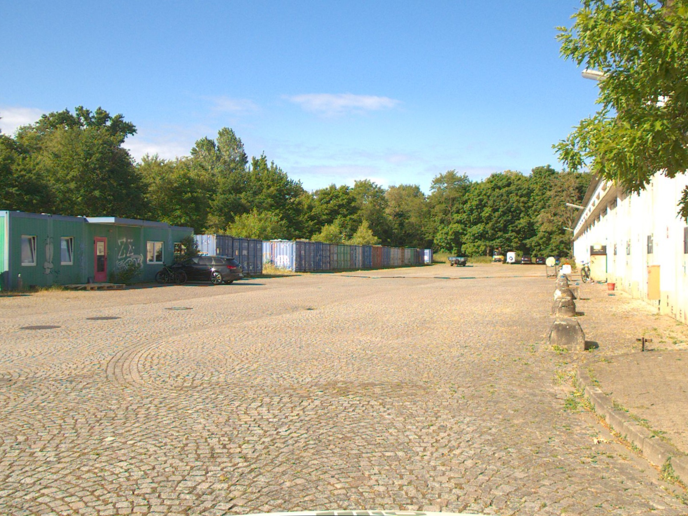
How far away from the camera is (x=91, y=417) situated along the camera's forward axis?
6595mm

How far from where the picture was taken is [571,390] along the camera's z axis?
311 inches

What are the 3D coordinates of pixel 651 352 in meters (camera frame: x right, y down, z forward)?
(4.19, 1.23, 9.52)

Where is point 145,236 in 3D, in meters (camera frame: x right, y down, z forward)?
(-10.49, -1.08, 36.61)

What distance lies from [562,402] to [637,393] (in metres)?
0.75

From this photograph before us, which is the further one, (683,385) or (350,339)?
(350,339)

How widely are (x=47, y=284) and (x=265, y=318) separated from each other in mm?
14901

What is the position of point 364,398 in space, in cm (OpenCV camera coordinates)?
(22, 143, 746)

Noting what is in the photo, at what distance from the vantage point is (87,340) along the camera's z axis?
12921 mm

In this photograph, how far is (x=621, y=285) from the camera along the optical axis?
26968 millimetres

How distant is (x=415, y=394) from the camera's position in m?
7.56

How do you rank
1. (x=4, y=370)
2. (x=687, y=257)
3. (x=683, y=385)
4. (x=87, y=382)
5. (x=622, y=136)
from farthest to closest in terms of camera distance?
(x=687, y=257)
(x=4, y=370)
(x=87, y=382)
(x=683, y=385)
(x=622, y=136)

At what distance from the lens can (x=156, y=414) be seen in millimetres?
6810

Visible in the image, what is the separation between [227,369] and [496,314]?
9.12 meters

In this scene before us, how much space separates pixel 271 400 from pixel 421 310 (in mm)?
11759

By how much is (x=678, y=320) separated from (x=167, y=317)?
1158 cm

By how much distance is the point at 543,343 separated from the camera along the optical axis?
11.2 m

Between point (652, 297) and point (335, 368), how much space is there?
9.49 meters

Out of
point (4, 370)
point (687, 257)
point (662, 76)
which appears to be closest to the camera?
point (662, 76)

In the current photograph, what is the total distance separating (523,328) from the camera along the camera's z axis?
1338 cm

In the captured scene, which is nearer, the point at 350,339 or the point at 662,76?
the point at 662,76

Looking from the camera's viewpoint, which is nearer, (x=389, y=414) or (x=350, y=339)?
(x=389, y=414)

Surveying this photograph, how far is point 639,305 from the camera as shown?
1873cm
